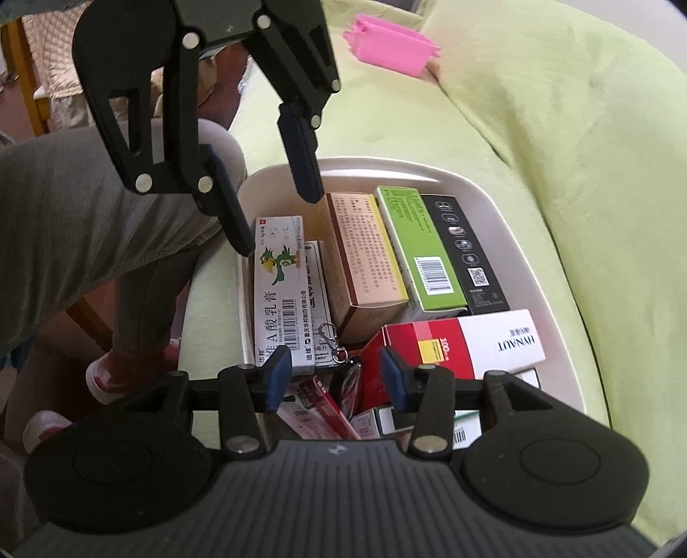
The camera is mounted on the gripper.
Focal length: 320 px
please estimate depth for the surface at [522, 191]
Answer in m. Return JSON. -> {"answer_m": 0.599}
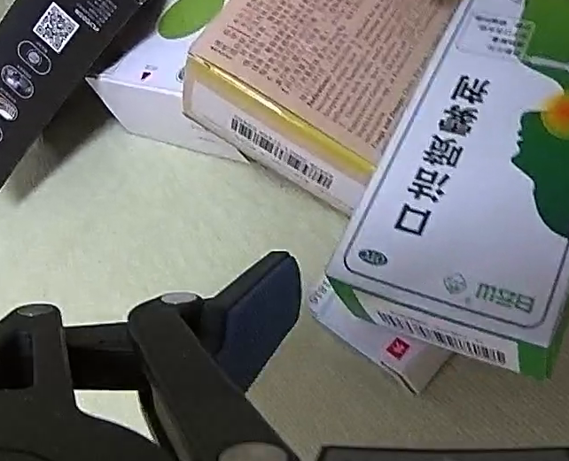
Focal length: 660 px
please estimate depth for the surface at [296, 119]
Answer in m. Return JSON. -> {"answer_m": 0.188}
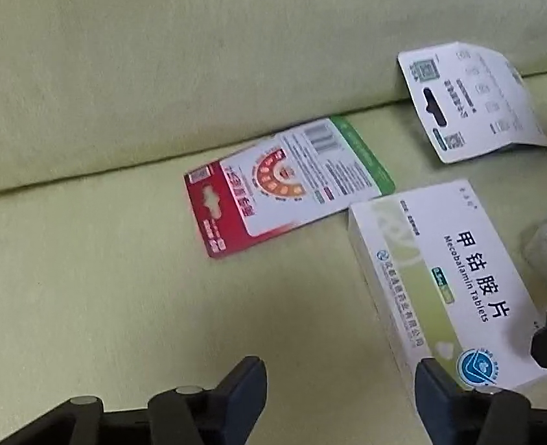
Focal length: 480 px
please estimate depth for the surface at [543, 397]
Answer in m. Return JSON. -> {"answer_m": 0.205}
